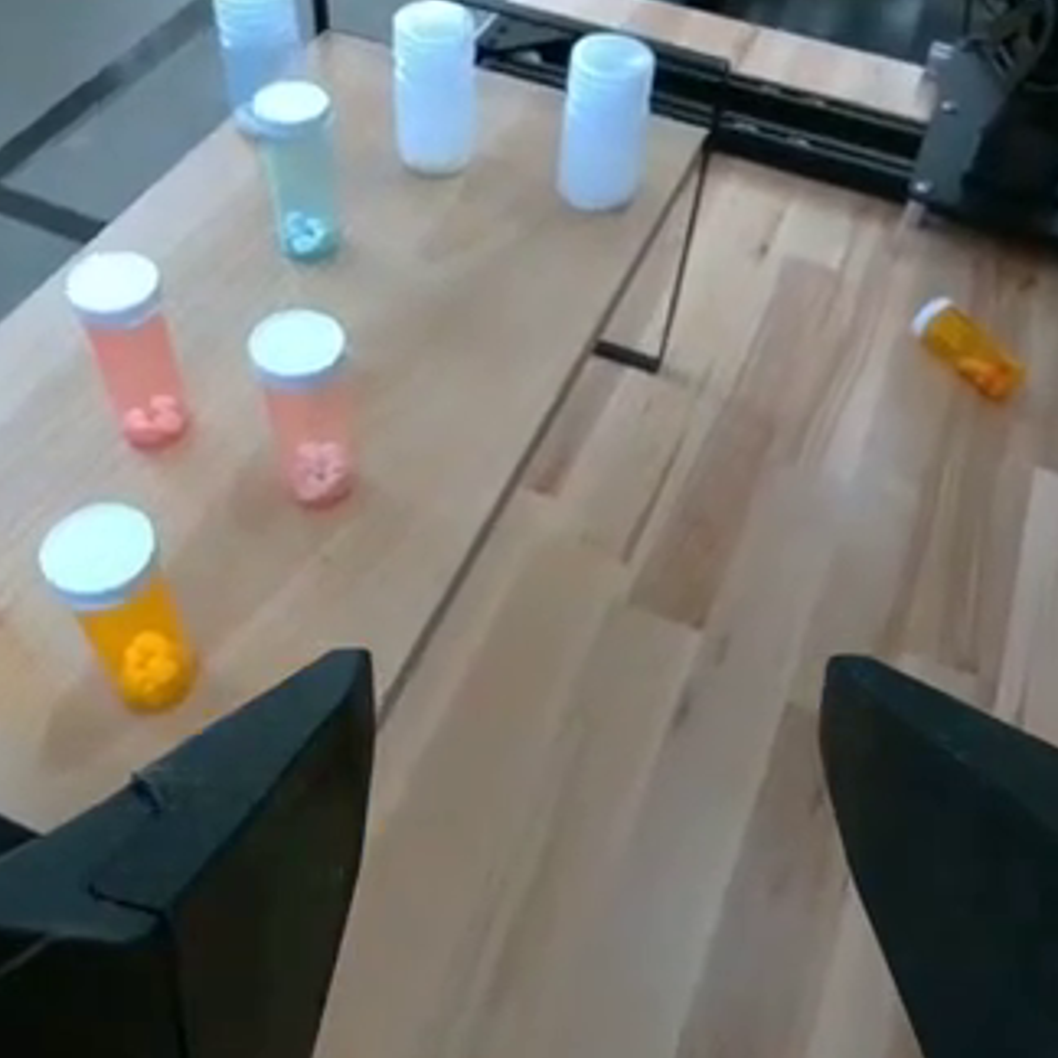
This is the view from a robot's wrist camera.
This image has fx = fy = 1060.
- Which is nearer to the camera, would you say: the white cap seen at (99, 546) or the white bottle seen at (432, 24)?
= white cap
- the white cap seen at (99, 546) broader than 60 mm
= No
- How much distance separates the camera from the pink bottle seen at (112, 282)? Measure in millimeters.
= 307
